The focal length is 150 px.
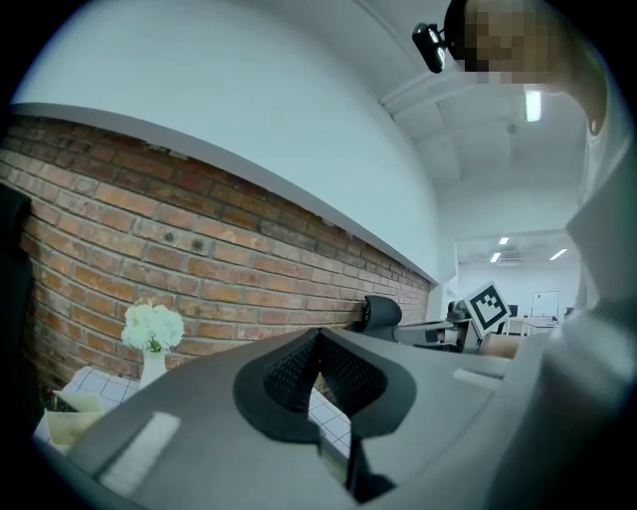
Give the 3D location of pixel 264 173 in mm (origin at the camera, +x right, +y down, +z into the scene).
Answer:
(-145, -219, 369)

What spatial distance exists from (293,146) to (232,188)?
0.753 ft

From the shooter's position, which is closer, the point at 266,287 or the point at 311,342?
the point at 311,342

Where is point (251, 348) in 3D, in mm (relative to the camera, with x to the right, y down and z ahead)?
(-37, 53, 73)

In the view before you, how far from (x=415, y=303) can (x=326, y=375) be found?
1.731m

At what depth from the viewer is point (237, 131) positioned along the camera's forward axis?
0.972 feet

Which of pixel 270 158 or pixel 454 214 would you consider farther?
pixel 454 214

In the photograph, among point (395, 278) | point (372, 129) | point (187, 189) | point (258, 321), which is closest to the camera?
point (187, 189)

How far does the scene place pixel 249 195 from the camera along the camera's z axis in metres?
0.450

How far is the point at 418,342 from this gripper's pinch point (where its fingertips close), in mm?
201

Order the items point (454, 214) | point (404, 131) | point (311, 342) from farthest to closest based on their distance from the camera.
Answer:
point (454, 214) > point (404, 131) > point (311, 342)

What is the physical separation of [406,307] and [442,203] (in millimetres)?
1781

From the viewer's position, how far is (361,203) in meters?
0.595

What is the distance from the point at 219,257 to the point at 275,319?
0.273m

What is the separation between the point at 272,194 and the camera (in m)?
0.499

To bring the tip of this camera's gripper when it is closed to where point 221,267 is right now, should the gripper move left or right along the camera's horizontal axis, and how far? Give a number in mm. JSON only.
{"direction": "left", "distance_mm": 287}

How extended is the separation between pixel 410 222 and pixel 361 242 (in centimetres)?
48.9

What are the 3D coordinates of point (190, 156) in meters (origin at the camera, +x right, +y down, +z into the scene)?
(-0.386, -0.296, 0.328)

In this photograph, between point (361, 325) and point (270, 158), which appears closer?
point (270, 158)

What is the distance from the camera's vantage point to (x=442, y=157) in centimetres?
151.2

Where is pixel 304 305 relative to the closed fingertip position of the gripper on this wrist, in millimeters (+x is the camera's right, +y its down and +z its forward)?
(-59, 145, 451)

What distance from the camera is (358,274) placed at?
2.559ft

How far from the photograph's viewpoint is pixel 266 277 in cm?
47.8

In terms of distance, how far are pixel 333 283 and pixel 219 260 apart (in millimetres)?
464

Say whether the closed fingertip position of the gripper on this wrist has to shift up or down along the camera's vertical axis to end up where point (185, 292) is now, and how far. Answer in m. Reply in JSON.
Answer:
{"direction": "down", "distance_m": 0.052}

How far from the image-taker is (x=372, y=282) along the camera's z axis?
86.3 cm

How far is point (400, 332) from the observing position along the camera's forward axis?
0.725 ft
